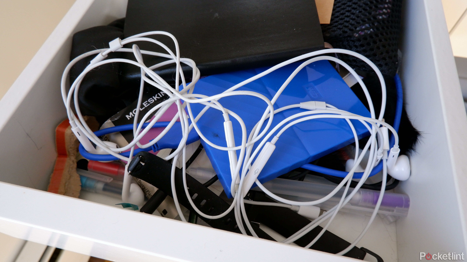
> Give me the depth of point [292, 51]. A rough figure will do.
Close to 222 mm.
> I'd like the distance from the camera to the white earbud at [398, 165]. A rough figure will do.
209 mm, roughly.
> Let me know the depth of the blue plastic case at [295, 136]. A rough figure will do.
Close to 209 mm.
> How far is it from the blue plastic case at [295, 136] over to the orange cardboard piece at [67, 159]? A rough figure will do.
The distance is about 159 mm.
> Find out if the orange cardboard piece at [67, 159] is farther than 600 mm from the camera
No.
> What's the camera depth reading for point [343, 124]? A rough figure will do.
212 mm from the camera.
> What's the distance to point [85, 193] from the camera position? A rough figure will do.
I'd say 223 mm.
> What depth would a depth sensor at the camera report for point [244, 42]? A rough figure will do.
It's roughly 229 mm from the lens.
